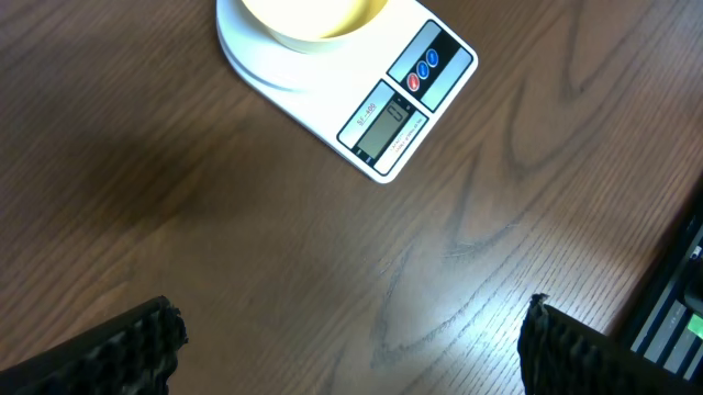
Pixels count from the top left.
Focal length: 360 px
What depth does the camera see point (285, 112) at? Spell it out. thirty-two centimetres
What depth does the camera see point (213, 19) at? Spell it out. thirty-three centimetres
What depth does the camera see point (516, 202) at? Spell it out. thirty-three centimetres
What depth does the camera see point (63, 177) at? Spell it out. thirty-one centimetres
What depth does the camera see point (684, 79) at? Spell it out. thirty-five centimetres
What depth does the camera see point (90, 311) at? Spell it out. thirty centimetres
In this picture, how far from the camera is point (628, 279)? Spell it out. thirty-three centimetres
